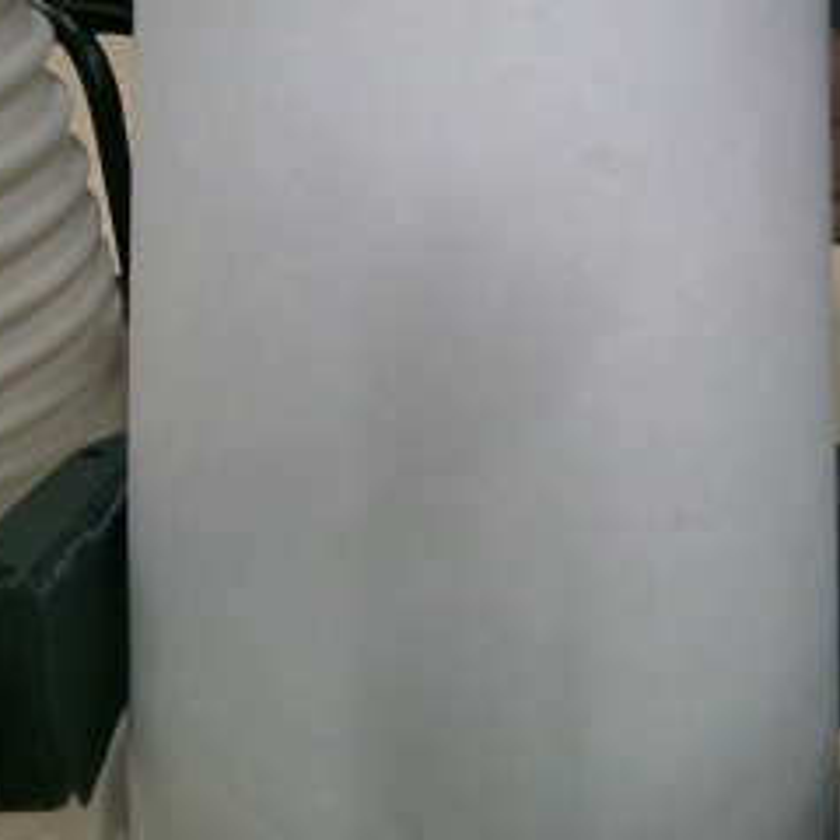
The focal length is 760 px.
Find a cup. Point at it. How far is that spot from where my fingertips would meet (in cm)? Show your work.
Where the fingertips would meet: pixel (446, 470), depth: about 11.4 cm
Cup: pixel (477, 439), depth: about 5.4 cm
Forward = object depth - fingertip depth = 5.4 - 11.4 = -6.0 cm
Right of the fingertips: about -0.3 cm
Down from the fingertips: about -0.6 cm
Straight-line distance = sqrt(forward^2 + right^2 + down^2) = sqrt((-6.0)^2 + (-0.3)^2 + (-0.6)^2) = 6.0 cm
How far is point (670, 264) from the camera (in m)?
0.054
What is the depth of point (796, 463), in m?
0.061
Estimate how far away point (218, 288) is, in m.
0.060
